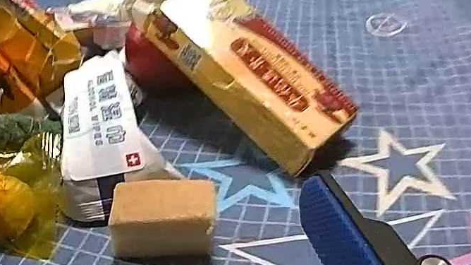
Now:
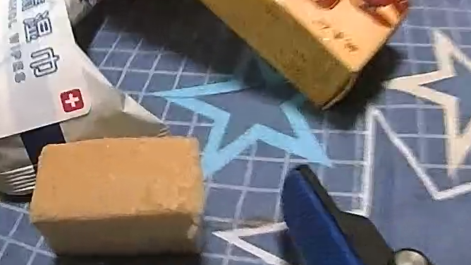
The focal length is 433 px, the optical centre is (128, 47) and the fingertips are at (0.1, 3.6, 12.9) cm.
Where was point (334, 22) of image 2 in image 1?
[302, 120]
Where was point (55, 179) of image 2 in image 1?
[126, 202]
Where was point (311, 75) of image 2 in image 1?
[285, 154]
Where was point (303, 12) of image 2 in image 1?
[283, 113]
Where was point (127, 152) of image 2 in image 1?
[172, 188]
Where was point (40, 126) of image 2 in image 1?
[111, 174]
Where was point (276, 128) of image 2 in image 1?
[262, 187]
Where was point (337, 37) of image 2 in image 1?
[303, 128]
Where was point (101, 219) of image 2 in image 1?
[157, 223]
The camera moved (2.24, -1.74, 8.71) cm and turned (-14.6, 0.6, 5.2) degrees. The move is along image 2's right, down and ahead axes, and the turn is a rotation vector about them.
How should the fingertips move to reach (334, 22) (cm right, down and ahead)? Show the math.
Same point in image 1: (302, 120)
Lens distortion: large, but it has little effect on this depth
Corrected for the turn = (302, 120) rotated by (14.6, -0.6, -5.2) degrees = (297, -7)
Disparity in x = 297 − 334 = -37 px
Pixels from centre = 297 − 128 = 169 px
Depth = (focal length × move right − pixels from centre × move ahead) ÷ disparity = (433 × 2.24 − 169 × 8.71) ÷ (-37) = (969.92 − 1471.99) ÷ (-37) = -502.07 ÷ (-37) = 13.6 cm
Right of the camera ≈ 7.1 cm
Down from the camera ≈ -0.8 cm
Offset = (right, down, depth) − fingertips = (7.1, -0.8, 13.6) − (0.1, 3.6, 12.9) = (7.0, -4.4, 0.7) cm
Would the fingertips close on that exact spot? no
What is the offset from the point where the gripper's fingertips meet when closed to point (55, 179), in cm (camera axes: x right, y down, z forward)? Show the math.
Same point in image 1: (126, 202)
Lens distortion: small
Corrected for the turn = (126, 202) rotated by (14.6, -0.6, -5.2) degrees = (130, 86)
Disparity in y = 86 − 179 = -93 px
Pixels from centre = 86 − 47 = 39 px
Depth = (focal length × move down − pixels from centre × move ahead) ÷ disparity = (433 × (-1.74) − 39 × 8.71) ÷ (-93) = (-753.42 − 339.69) ÷ (-93) = -1093.11 ÷ (-93) = 11.8 cm
Right of the camera ≈ -2.1 cm
Down from the camera ≈ 3.7 cm
Offset = (right, down, depth) − fingertips = (-2.1, 3.7, 11.8) − (0.1, 3.6, 12.9) = (-2.2, 0.1, -1.1) cm
Would the fingertips close on that exact spot? maybe
